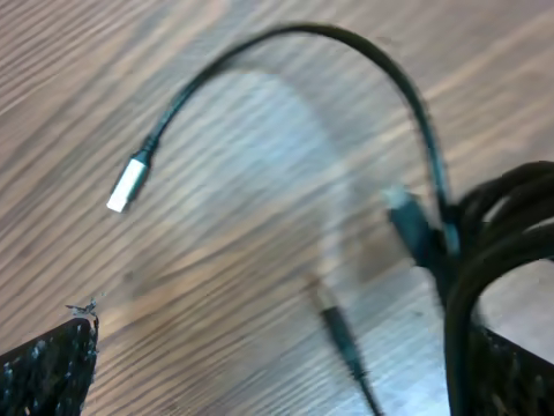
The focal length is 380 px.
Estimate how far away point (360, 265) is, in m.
0.21
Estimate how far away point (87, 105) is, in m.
0.20
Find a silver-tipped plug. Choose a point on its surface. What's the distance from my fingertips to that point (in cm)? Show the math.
Where the fingertips would meet: pixel (277, 341), depth: about 9.5 cm
Silver-tipped plug: pixel (133, 177), depth: about 20.2 cm
Ahead = object depth - fingertip depth = 20.2 - 9.5 = 10.7 cm
Right of the fingertips: about -7.9 cm
Down from the fingertips: about -5.1 cm
Distance = sqrt(ahead^2 + right^2 + down^2) = sqrt(10.7^2 + (-7.9)^2 + (-5.1)^2) = 14.2 cm
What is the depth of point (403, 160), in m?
0.21
